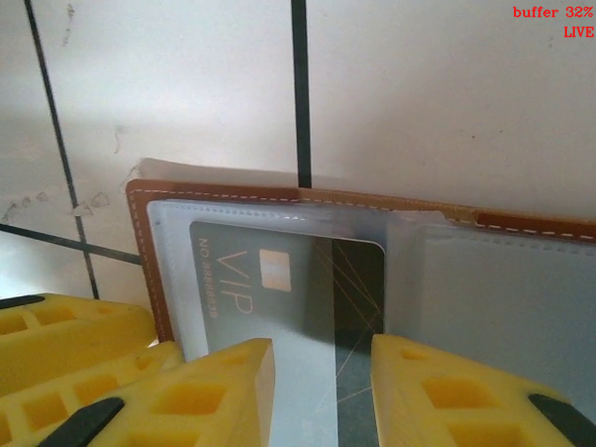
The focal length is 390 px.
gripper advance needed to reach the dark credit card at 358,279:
0.008 m.
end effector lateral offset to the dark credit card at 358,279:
Right: 0.009 m.
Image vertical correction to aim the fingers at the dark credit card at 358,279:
Up.
